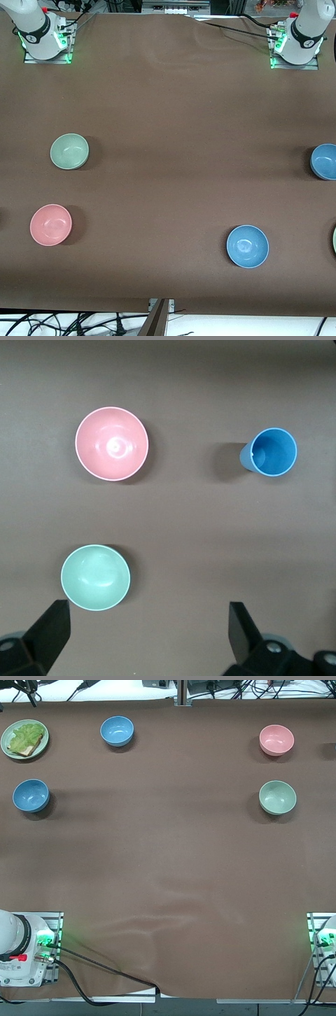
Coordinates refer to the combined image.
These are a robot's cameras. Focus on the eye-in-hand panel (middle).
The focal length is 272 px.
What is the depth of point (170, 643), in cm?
60.6
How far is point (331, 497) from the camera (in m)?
0.585
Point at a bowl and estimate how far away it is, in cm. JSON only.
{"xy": [95, 577], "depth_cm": 58.0}
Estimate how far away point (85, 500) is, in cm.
56.2
